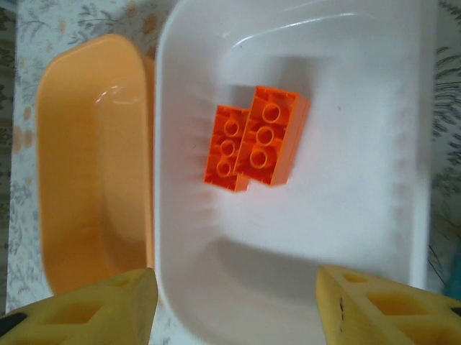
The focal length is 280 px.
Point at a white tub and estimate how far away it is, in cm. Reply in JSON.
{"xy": [361, 187], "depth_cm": 19.2}
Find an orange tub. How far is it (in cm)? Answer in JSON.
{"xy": [94, 159], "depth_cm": 33.3}
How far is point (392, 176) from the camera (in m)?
0.178
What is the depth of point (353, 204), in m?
0.195
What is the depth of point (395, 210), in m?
0.176
